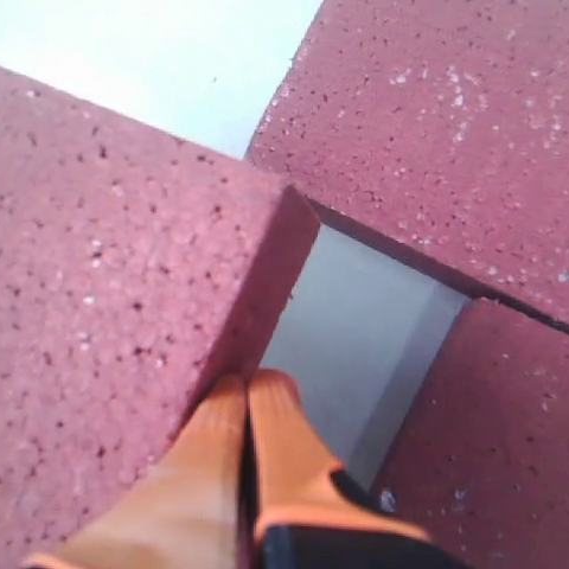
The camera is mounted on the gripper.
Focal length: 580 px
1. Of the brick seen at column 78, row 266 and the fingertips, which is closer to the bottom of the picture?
the fingertips
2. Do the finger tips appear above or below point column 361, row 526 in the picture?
above
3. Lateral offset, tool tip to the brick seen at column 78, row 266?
0.033 m to the left
